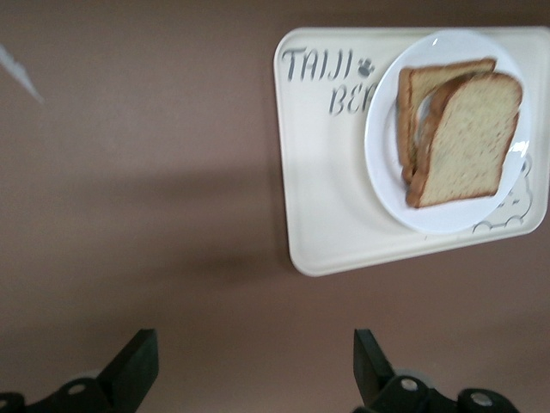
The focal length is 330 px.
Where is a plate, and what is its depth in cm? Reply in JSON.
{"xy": [445, 46], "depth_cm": 36.8}
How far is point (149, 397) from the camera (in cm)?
36.9
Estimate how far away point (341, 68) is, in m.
0.360
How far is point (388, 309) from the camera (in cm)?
43.4
